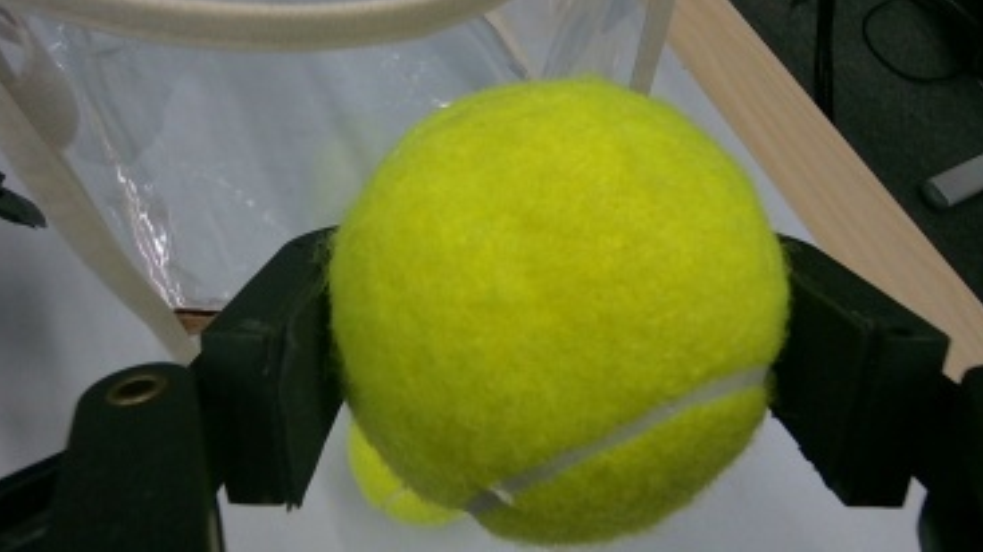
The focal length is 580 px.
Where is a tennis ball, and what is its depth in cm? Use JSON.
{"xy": [558, 312], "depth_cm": 6.8}
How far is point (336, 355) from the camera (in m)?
0.08
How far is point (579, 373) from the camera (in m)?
0.07
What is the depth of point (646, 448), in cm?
6.9
